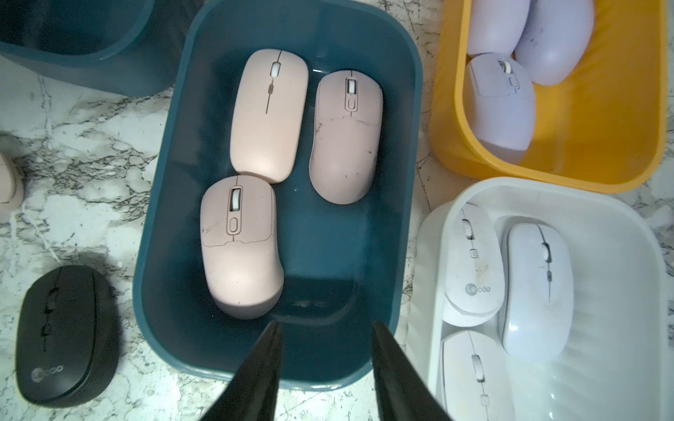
**How far away from the viewer does pixel 273,292 sit?**
18.9 cm

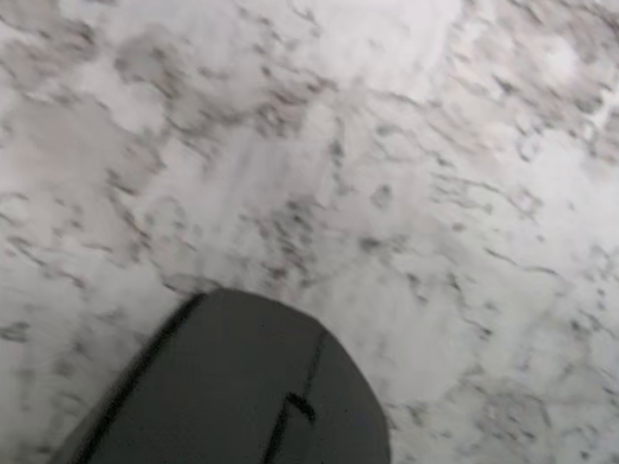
**How far away from the viewer does pixel 61,211 sit?**
10.6 cm

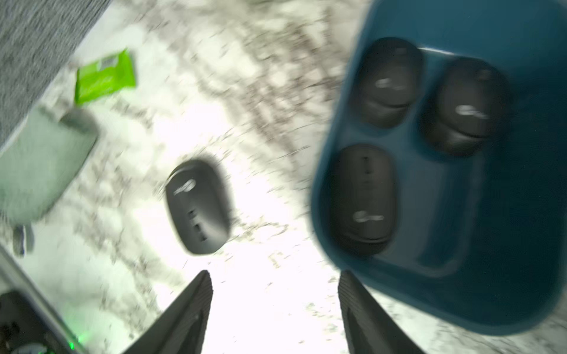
**How far away from the viewer does pixel 58,240 sit?**
25.1 cm

